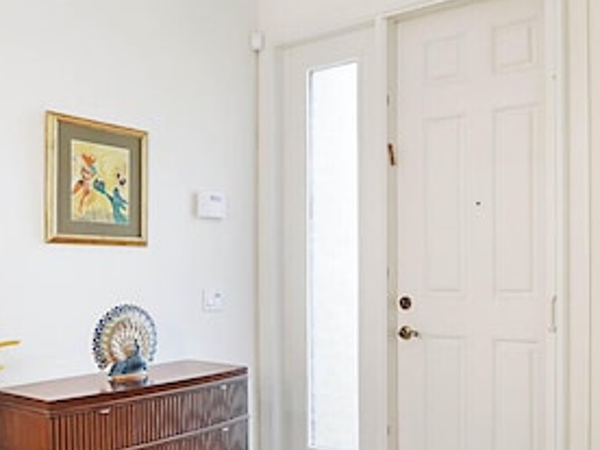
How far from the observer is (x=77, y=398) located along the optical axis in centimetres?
245

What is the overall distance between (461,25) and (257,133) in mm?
1207

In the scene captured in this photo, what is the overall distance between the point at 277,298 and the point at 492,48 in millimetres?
1615

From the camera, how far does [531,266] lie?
268 cm

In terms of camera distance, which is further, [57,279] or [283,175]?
[283,175]

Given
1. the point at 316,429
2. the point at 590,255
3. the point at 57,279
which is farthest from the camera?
the point at 316,429

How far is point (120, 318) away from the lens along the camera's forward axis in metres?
2.87

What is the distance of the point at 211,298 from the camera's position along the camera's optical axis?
341 centimetres

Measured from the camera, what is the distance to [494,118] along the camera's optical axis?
9.26 ft

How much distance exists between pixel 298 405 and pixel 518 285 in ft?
4.51

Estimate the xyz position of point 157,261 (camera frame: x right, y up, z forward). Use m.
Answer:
(-0.59, -0.17, 3.21)

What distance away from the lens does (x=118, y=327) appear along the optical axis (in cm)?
286

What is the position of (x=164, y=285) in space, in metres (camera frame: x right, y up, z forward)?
(-0.57, -0.28, 3.23)

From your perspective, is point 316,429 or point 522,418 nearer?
point 522,418

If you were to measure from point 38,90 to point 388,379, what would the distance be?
179cm

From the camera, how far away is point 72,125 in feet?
9.72

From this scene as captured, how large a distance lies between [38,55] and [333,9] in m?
1.27

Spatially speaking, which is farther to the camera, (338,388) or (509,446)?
(338,388)

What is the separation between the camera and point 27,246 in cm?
282

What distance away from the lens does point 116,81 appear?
3.12 metres

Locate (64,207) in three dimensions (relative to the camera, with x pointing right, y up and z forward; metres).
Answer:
(-0.86, 0.05, 2.92)

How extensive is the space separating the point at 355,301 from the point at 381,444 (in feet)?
2.23

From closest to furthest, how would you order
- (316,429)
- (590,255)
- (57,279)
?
(590,255) < (57,279) < (316,429)
